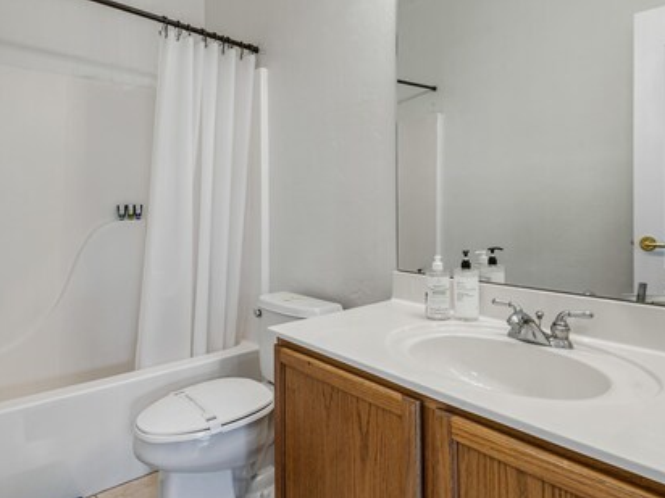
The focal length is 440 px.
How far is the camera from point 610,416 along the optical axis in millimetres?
691

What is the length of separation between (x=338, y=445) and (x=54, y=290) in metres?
1.81

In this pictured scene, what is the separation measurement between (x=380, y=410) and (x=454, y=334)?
34 cm

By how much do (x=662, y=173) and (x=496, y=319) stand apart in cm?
52

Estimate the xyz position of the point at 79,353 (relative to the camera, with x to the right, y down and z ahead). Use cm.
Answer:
(-124, 50, 224)

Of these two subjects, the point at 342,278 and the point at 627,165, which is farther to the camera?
the point at 342,278

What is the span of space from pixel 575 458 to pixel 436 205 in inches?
35.2

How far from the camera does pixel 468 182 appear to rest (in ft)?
4.40

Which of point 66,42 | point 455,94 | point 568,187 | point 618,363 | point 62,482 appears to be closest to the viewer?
point 618,363

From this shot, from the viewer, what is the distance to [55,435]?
1.65 meters

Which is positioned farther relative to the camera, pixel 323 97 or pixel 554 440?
pixel 323 97

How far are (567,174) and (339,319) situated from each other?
0.71 metres

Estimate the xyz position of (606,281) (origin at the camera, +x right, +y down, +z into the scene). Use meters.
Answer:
(0.64, 0.07, 1.06)

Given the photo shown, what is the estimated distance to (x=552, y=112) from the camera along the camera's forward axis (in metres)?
1.15

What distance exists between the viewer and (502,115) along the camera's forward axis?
49.1 inches

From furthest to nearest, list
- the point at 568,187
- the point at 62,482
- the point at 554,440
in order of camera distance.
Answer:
the point at 62,482 → the point at 568,187 → the point at 554,440

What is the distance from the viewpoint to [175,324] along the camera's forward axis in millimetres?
1957

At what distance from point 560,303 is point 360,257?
0.73 meters

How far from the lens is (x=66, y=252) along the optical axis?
219cm

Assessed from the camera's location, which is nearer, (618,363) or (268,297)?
(618,363)

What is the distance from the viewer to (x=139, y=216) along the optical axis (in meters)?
2.37

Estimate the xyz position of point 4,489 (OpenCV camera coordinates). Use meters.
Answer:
(-1.10, 0.80, 1.57)

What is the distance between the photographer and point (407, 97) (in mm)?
1443
